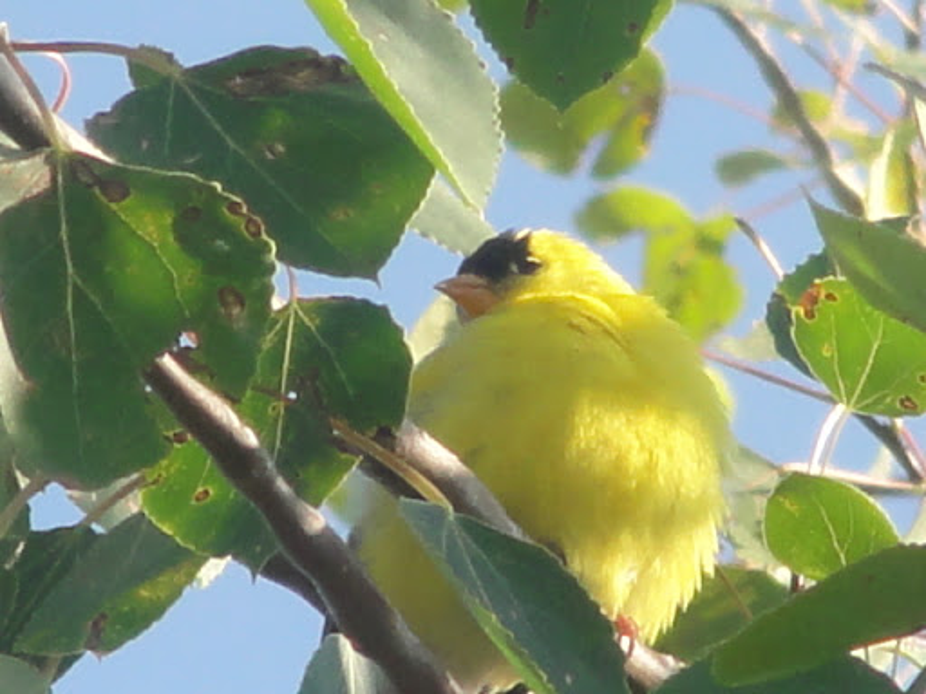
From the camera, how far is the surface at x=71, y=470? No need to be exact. Approx. 45 centimetres
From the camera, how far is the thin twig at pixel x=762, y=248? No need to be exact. Approx. 65 centimetres
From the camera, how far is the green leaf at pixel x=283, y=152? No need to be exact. Approx. 47 centimetres
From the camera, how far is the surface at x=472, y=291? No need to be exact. Approx. 77 centimetres
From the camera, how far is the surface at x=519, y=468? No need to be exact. Approx. 62 centimetres
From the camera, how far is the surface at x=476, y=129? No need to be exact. Approx. 45 centimetres
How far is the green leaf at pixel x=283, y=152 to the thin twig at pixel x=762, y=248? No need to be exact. Approx. 20 centimetres
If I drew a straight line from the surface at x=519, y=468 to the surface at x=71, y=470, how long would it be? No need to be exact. Approx. 19 centimetres
